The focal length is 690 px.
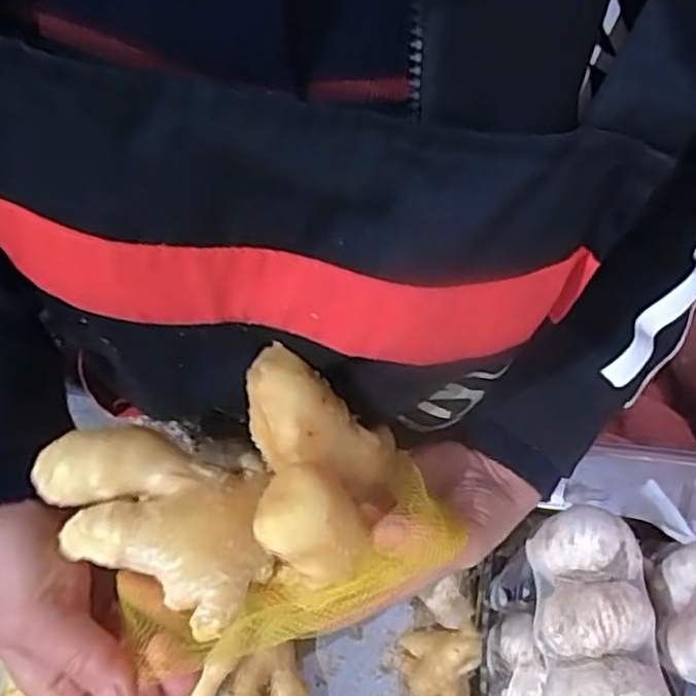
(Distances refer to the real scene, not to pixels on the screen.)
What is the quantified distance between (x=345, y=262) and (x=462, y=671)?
0.315 metres

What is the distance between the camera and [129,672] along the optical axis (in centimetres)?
27.4

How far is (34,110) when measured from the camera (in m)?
0.219

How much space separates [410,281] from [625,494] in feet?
1.088

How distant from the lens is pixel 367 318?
0.835ft

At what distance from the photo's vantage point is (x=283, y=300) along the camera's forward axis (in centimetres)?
25.7

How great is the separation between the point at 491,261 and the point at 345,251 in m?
0.049

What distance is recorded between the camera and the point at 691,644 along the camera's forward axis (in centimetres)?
33.6

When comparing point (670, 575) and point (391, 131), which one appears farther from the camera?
point (670, 575)

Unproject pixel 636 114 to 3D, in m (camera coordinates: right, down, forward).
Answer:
(0.088, -0.070, 0.215)

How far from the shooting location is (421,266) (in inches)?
9.28

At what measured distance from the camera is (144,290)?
0.252 meters

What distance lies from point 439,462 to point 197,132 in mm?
219

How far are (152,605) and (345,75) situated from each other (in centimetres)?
22.2

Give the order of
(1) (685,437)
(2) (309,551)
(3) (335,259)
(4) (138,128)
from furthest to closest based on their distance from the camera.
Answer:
(1) (685,437)
(2) (309,551)
(3) (335,259)
(4) (138,128)

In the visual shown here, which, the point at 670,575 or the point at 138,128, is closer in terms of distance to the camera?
the point at 138,128

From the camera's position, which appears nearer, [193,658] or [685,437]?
[193,658]

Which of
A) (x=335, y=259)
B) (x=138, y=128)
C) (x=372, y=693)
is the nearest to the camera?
(x=138, y=128)

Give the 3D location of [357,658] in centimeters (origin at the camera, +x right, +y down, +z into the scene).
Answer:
(0.7, 22.4, 47.7)

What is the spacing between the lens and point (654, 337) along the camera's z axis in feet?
1.233

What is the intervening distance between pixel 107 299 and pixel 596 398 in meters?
0.253

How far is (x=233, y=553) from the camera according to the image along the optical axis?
0.288 metres

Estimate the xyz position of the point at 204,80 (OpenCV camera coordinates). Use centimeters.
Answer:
(-4.0, -7.5, 21.1)
